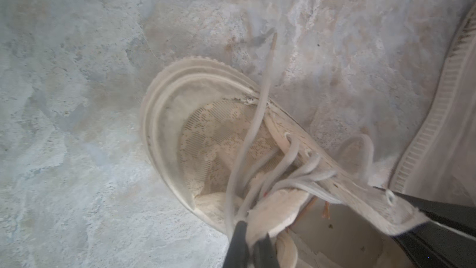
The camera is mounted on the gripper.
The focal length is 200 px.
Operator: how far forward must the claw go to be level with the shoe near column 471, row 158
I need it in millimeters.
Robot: Around 62 mm.
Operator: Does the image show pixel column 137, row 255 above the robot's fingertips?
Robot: No.
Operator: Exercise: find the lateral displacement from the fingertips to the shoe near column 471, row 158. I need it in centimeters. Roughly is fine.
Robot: 17 cm to the right.
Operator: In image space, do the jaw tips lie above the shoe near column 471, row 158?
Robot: No.
